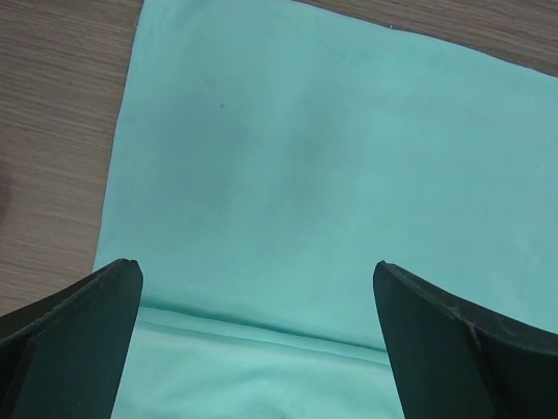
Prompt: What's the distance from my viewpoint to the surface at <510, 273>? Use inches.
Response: 12.0 in

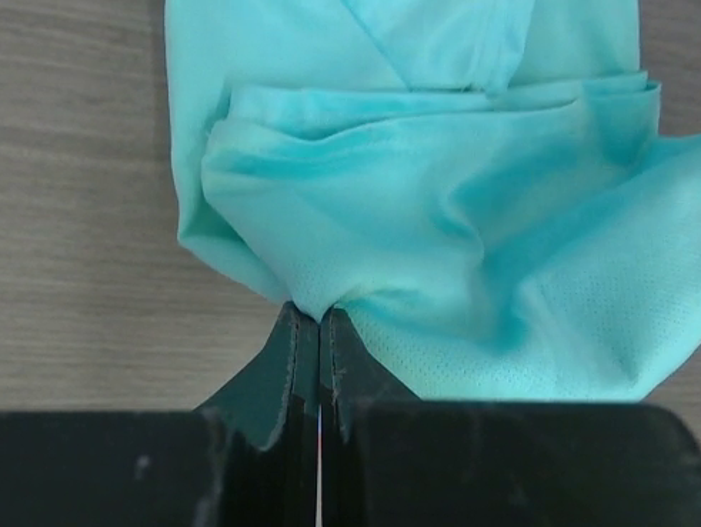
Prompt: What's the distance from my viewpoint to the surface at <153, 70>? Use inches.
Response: 8.9 in

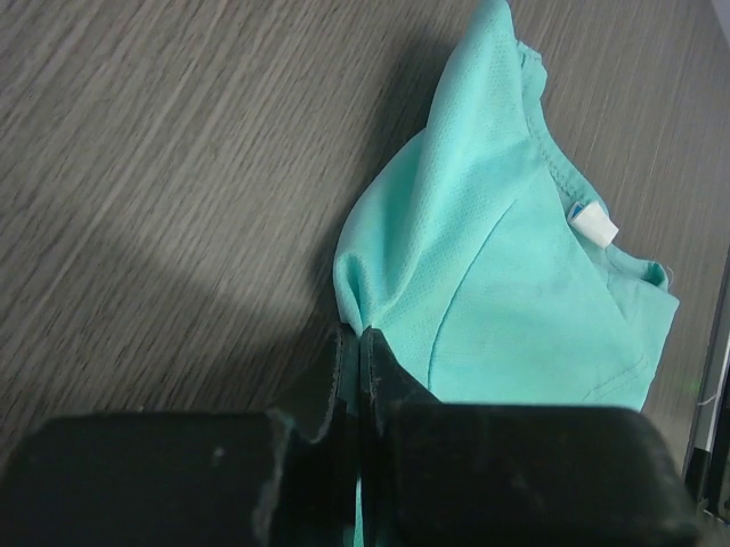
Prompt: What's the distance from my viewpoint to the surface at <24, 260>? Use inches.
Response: 4.0 in

